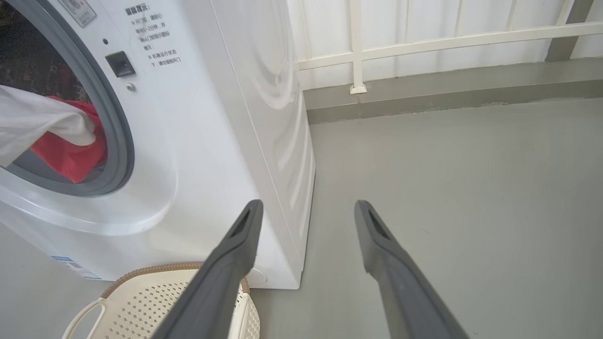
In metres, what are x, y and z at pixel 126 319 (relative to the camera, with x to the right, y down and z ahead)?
(-0.326, 0.281, 0.419)

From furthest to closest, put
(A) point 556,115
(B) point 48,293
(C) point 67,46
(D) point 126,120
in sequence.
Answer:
(A) point 556,115, (B) point 48,293, (D) point 126,120, (C) point 67,46

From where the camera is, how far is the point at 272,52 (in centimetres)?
36.7

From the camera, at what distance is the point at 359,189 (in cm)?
66.3

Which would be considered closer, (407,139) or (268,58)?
(268,58)

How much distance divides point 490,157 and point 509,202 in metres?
0.180

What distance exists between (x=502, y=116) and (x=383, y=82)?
473mm

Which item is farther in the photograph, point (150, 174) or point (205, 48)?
point (150, 174)

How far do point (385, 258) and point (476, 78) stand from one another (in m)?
1.153

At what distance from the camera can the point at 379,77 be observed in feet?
3.506

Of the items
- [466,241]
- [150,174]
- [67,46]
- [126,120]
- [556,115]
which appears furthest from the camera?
[556,115]

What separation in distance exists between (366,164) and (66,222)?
0.732m

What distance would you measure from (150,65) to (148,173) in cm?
17.0

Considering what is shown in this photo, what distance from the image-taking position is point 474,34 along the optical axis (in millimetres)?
857

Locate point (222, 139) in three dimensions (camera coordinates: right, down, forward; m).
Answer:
(-0.079, -0.032, 0.236)

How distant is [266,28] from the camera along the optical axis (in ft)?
1.135

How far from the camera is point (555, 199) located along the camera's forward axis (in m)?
0.506

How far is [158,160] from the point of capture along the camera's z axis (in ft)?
0.956

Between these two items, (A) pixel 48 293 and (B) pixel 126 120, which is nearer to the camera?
(B) pixel 126 120

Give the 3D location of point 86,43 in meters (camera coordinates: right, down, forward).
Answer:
(-0.201, -0.121, 0.206)

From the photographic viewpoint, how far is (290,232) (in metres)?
0.407

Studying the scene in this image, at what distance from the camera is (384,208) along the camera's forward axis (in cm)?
59.3

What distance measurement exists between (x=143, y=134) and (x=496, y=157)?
33.31 inches
